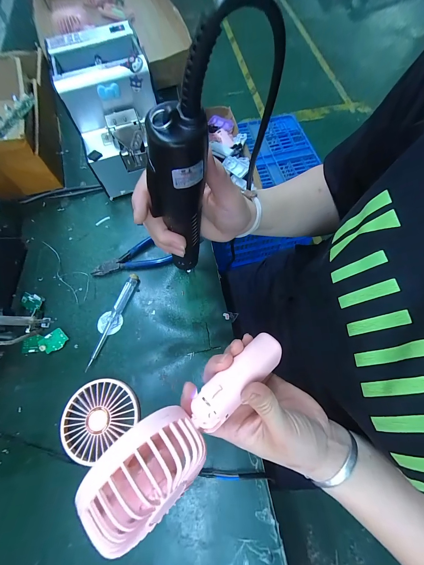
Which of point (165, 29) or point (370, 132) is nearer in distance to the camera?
point (370, 132)

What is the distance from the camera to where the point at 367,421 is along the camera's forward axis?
0.675 ft

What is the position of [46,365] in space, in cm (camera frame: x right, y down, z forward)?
(-21.5, 10.7, 31.0)

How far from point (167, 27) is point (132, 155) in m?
0.510

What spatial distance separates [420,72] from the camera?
0.186m

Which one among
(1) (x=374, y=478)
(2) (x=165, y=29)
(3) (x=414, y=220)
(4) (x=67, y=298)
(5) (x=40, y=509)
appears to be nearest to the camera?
(3) (x=414, y=220)

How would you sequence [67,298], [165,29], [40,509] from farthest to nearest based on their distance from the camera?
[165,29], [67,298], [40,509]

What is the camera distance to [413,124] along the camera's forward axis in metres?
0.192

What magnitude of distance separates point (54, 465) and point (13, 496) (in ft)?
0.156

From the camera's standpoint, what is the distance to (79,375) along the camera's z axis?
0.305 metres

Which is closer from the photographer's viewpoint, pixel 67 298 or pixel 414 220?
pixel 414 220

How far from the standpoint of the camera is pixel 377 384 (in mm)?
197

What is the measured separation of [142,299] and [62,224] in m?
0.195

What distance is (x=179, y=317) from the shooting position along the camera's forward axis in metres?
0.339

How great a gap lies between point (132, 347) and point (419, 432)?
29.5 cm

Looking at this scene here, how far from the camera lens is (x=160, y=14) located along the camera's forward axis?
605mm

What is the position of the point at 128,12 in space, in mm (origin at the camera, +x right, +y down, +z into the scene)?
(-219, -712, 631)

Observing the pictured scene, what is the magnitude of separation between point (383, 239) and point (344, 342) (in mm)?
99

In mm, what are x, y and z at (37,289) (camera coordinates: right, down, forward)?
(-256, 10, 351)

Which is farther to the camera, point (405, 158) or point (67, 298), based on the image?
point (67, 298)

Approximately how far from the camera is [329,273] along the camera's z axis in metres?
0.245

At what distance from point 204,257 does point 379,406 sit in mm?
268

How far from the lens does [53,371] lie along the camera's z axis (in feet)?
1.010
